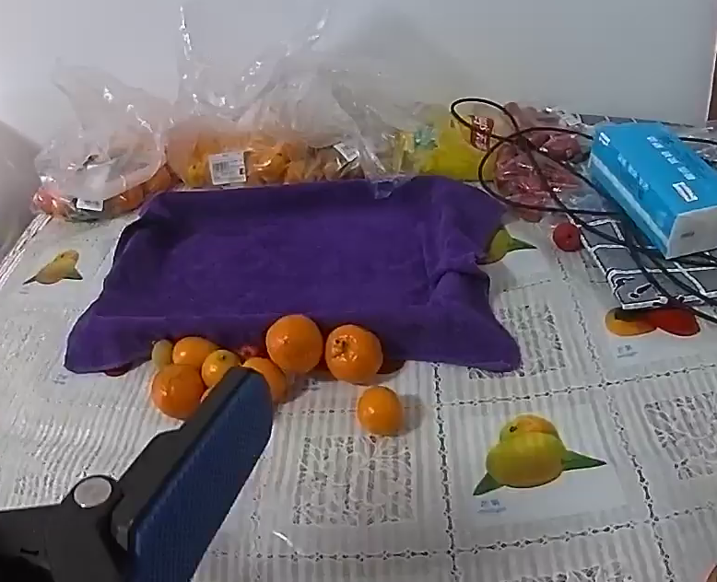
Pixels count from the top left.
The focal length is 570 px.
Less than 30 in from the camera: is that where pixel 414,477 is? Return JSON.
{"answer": true}

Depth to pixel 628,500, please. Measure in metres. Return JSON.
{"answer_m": 0.31}

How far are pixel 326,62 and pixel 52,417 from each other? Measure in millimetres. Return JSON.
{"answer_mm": 514}

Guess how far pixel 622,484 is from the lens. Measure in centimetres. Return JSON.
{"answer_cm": 32}

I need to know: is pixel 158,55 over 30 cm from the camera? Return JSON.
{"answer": true}

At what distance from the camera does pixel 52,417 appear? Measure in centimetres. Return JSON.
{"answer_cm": 44}

